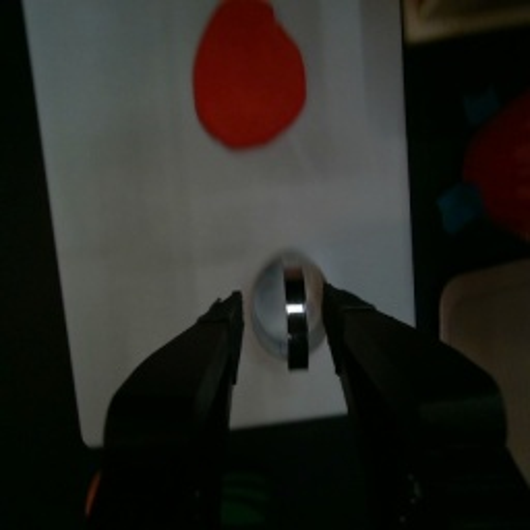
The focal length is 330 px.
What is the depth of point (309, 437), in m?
0.265
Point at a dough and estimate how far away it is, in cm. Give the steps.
Pixel: (249, 73)
Edges: (193, 74), (303, 74)
Size in pixels = 303 - 193 = 110 px
Real size ≈ 8.1 cm
Distance from the camera = focal length · real size / size in pixels = 330 · 8.1 / 110 = 24.3 cm
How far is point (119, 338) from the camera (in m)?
0.254
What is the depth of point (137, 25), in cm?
23.6
